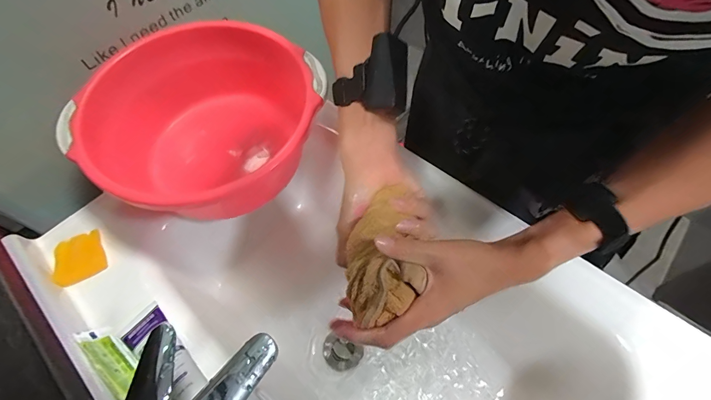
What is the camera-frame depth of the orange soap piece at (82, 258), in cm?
48.0
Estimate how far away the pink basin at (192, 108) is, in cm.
51.3
